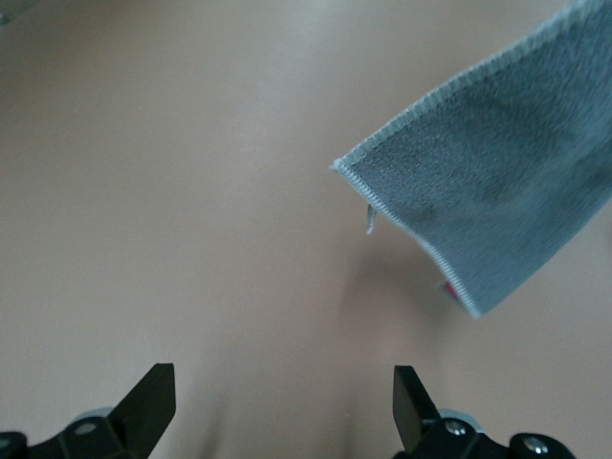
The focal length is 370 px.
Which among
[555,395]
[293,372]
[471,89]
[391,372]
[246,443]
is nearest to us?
[471,89]

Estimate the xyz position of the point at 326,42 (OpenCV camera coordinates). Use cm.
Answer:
(2.5, -26.8, 51.6)

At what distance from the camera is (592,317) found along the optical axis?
1.318 ft

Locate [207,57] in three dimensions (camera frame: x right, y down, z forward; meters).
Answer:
(-0.121, -0.208, 0.436)

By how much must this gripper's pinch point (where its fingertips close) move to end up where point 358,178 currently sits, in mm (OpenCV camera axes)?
(38, -94, 46)

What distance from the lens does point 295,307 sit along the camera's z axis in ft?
1.035

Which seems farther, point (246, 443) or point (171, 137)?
point (171, 137)

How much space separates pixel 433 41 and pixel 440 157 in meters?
0.497

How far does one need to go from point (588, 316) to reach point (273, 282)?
0.349 metres

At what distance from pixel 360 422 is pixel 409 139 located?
215mm

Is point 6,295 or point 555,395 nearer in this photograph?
point 6,295

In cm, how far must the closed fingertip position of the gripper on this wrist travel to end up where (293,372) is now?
13.3

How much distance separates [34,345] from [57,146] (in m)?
0.175

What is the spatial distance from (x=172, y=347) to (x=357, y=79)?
400mm

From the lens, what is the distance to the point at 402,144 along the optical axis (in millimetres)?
202

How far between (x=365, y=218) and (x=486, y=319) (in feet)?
0.508

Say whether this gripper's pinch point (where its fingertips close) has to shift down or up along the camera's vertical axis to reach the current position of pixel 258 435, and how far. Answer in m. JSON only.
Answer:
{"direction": "down", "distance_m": 0.081}

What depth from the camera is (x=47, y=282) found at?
27.2 centimetres

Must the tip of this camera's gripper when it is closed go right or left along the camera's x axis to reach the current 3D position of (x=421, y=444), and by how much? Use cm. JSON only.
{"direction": "right", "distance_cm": 4.0}

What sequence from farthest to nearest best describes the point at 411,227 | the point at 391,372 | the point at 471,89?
the point at 391,372 > the point at 411,227 > the point at 471,89

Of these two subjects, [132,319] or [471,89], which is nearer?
[471,89]

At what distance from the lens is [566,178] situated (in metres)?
0.221

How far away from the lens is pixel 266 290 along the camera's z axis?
31.6cm

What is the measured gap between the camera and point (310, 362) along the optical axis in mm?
296

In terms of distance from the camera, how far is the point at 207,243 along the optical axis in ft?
1.057

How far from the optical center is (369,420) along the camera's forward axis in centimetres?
28.7

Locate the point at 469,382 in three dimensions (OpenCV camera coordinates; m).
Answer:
(0.142, 0.131, 0.326)
